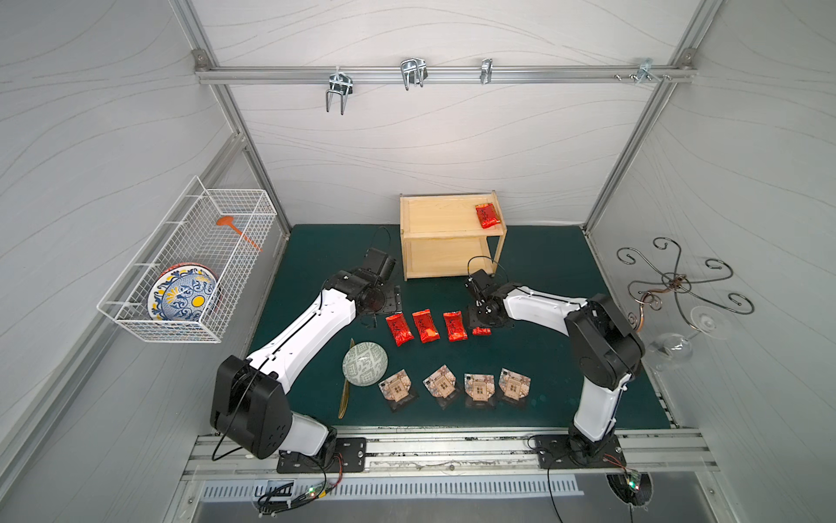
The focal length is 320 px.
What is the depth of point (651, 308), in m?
0.766
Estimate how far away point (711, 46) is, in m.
0.762
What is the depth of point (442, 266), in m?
1.102
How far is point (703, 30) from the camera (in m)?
0.753
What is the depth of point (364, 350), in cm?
88.5
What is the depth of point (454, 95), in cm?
89.0
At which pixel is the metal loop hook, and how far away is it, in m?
(415, 68), 0.778 m
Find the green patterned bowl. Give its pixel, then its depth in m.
(364, 364), 0.883 m
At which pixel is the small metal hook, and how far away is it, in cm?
(486, 75), 79.6 cm
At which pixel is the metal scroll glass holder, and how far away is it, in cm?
(665, 257), 72.9 cm
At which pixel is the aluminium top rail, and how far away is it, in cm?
(433, 74), 80.0 cm
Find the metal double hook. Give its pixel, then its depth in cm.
(340, 82), 79.6 cm
